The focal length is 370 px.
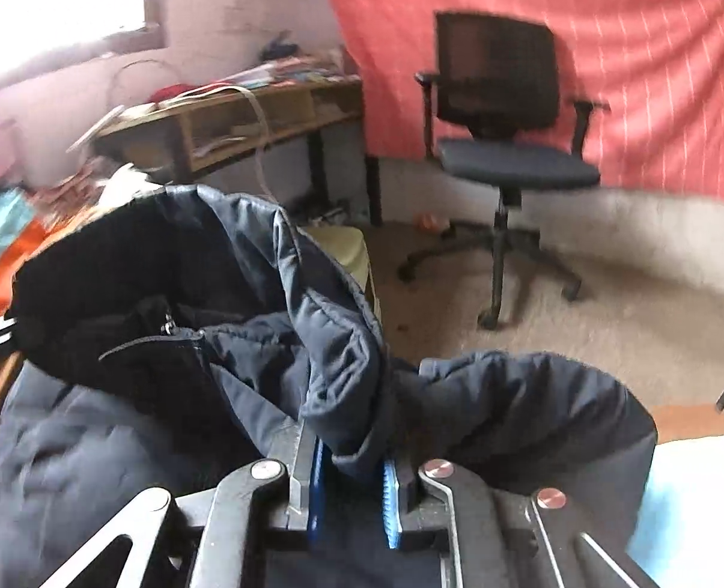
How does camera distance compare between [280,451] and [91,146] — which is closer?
[280,451]

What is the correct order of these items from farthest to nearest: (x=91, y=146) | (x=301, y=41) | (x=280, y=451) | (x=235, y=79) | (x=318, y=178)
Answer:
(x=318, y=178), (x=301, y=41), (x=235, y=79), (x=91, y=146), (x=280, y=451)

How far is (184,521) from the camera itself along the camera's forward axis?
59 mm

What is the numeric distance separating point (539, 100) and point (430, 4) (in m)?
0.56

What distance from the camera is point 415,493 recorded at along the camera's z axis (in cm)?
7.1

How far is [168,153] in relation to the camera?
0.62m

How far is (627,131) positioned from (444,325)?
3.500 feet

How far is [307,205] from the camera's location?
1.77 meters

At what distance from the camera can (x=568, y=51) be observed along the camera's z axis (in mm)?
992

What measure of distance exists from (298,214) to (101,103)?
107.4cm

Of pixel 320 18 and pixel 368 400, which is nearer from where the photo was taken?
pixel 368 400

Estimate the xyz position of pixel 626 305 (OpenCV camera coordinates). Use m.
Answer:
(1.004, 0.036, 1.140)

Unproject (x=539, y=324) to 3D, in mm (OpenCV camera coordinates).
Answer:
(577, 94, 1101)

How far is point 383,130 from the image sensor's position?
4.688 ft

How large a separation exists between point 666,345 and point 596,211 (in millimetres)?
637

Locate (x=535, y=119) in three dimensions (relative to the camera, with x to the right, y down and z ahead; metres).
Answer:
(0.613, -0.616, 1.097)

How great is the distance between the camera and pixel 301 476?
0.07m

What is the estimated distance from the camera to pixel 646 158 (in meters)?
1.07

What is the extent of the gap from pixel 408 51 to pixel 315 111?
51.0 cm

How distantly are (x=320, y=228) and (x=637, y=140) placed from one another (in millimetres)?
1261

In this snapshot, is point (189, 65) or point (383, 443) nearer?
point (383, 443)

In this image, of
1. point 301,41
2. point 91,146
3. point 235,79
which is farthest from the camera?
point 301,41

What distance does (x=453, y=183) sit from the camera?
5.033 ft
